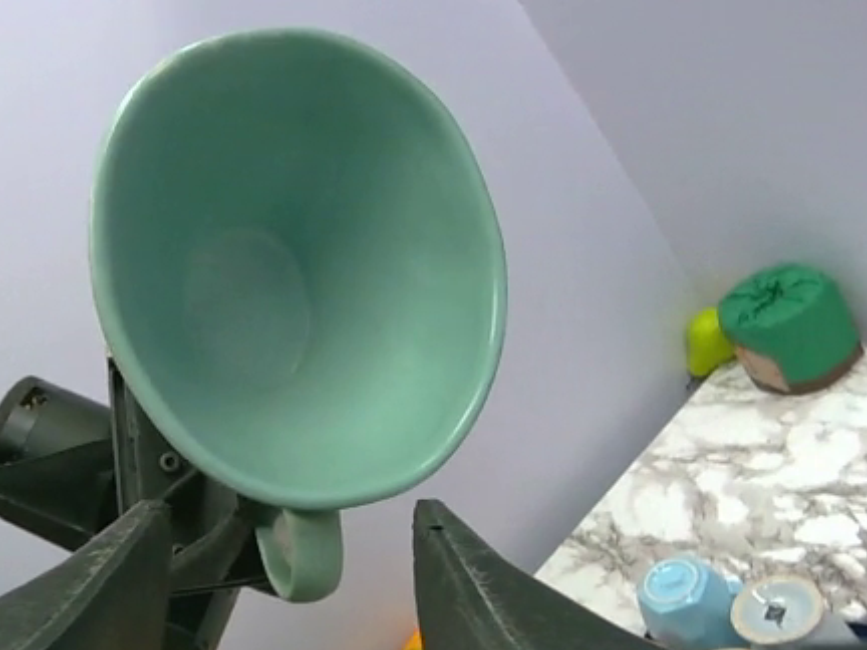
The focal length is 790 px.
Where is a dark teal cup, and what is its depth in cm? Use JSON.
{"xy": [298, 251], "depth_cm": 19.8}
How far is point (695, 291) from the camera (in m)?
1.032
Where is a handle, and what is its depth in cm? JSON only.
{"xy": [302, 542], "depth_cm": 16.3}
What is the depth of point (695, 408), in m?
0.980
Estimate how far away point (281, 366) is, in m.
0.196
